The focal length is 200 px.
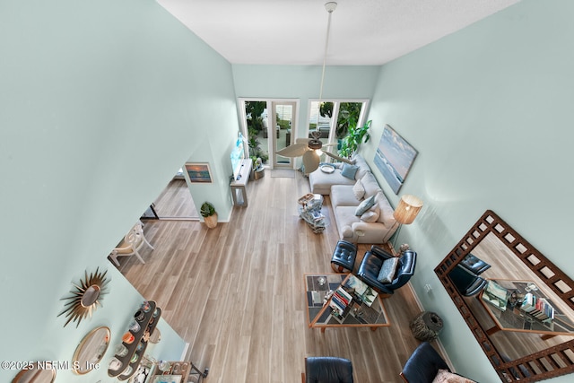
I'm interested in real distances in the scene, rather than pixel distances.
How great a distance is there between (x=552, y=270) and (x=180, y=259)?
4869 mm

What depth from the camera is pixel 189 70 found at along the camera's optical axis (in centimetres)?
270

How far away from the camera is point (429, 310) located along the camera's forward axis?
10.3 ft

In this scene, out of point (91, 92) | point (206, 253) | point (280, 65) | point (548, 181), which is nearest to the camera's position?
point (91, 92)

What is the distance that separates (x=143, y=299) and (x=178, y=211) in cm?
335

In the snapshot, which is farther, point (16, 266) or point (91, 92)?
point (91, 92)

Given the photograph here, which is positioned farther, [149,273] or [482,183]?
[149,273]

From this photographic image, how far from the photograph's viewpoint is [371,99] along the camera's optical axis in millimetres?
5496

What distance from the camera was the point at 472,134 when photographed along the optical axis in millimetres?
2451

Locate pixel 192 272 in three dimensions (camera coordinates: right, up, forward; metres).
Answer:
(-1.75, -1.50, 3.77)

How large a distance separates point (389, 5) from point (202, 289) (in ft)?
14.5

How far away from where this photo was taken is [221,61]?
418 cm

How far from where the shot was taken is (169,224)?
4727 mm

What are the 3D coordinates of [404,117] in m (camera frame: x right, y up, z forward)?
(2.29, 1.44, 3.95)

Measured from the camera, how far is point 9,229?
3.20 ft

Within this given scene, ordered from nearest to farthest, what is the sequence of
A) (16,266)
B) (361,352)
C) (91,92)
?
1. (16,266)
2. (91,92)
3. (361,352)

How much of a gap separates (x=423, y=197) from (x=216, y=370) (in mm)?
3949

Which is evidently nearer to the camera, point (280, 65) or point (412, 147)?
point (412, 147)

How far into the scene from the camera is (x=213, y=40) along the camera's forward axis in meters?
3.04

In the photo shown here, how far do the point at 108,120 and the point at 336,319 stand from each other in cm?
337

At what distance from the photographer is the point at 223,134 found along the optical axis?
14.6ft

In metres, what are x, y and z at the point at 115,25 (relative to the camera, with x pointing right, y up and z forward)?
(-1.24, 1.20, 1.47)

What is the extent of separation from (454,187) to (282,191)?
3.95 metres
